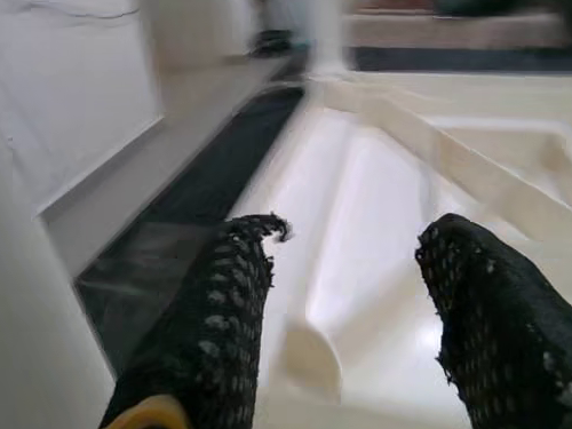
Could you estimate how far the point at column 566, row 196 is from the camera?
Its depth is about 28.5 cm.

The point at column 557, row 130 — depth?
Close to 33.2 cm.

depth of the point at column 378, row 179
The point at column 378, row 179 sits about 32.5 cm away.

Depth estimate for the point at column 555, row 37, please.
I'd estimate 92.8 cm.

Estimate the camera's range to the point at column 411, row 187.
30.9 cm, roughly.

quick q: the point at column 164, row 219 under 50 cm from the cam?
yes

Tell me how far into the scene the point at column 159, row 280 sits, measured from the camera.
The point at column 159, row 280 sits about 28.1 cm away.

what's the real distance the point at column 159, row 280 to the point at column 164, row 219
I'd say 7.1 cm.

